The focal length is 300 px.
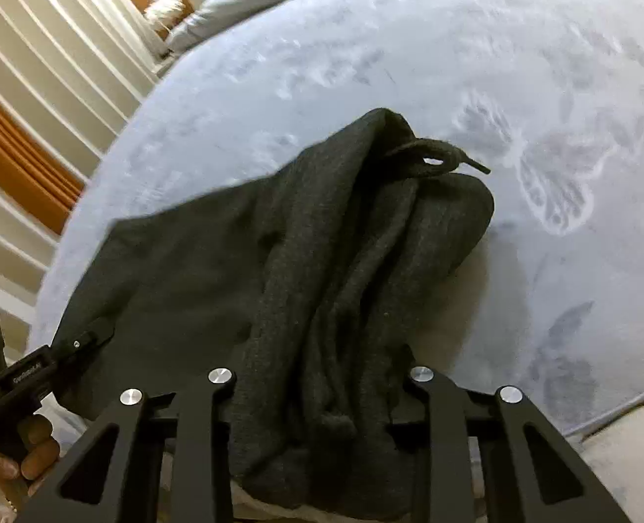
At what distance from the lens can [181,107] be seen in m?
0.473

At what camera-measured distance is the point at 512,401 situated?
0.064m

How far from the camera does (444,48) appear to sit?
0.232 m

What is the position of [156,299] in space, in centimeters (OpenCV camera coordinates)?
(-12.7, 3.1, 20.8)

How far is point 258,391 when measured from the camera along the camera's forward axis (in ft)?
0.262

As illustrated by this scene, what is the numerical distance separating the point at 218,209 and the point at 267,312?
0.149m

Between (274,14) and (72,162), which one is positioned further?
(72,162)

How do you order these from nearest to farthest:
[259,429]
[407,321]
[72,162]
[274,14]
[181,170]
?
[259,429] < [407,321] < [181,170] < [274,14] < [72,162]

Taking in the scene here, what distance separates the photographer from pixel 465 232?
11.8 cm

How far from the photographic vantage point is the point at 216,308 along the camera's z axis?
18.2cm

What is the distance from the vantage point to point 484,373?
0.114m

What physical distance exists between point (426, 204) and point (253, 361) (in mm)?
92

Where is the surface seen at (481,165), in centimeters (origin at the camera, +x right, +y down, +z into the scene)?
(9.5, -5.5, 15.6)

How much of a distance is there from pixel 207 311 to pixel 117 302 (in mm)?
116

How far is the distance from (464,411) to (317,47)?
448 millimetres

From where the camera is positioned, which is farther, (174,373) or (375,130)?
(174,373)

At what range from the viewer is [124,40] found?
125.9cm

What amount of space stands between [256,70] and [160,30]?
2063 mm

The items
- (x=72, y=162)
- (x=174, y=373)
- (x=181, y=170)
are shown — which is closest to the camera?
(x=174, y=373)

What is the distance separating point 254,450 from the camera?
0.227 feet

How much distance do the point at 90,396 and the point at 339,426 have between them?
0.796 ft

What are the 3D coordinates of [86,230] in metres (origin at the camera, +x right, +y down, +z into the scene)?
(-0.398, -0.045, 0.399)

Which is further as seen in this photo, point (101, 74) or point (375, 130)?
point (101, 74)
